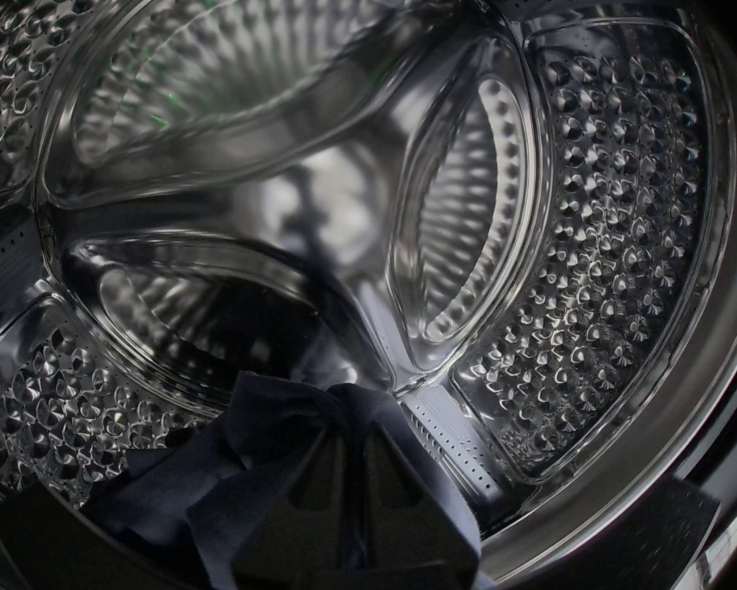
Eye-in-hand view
Looking at the spot at [201, 261] and the spot at [310, 139], the one further back is the spot at [201, 261].
The range from the camera to the spot at [550, 314] is 226 mm.
In this photo, of the spot at [489, 389] and the spot at [270, 155], the one closer to the camera is the spot at [270, 155].
The distance from the spot at [270, 155] to the spot at [290, 125] is 21 mm.
